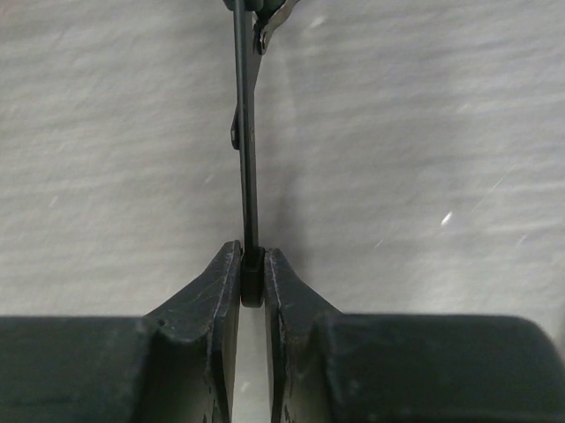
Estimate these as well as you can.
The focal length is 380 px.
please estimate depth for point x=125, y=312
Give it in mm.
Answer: 158 millimeters
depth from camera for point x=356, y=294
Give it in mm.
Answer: 147 millimeters
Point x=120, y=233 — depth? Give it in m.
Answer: 0.158 meters
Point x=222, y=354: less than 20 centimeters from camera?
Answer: yes
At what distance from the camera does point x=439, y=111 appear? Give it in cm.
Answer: 14.4 centimeters
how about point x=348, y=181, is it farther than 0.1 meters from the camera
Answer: yes
